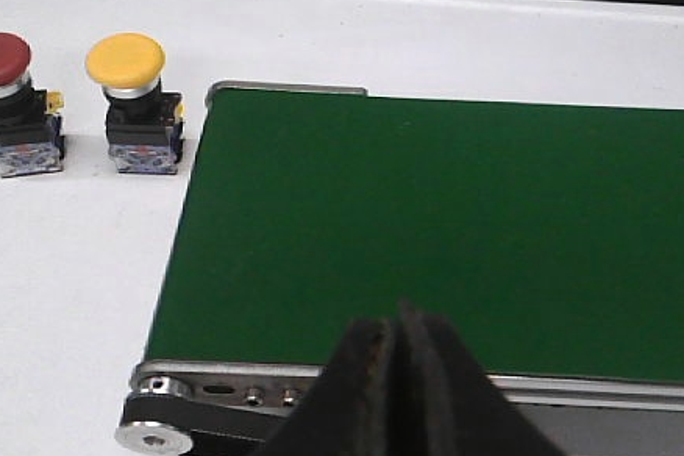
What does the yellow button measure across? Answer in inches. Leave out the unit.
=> 1.5
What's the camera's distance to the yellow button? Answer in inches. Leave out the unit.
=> 15.1
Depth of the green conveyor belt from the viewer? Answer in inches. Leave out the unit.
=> 13.1
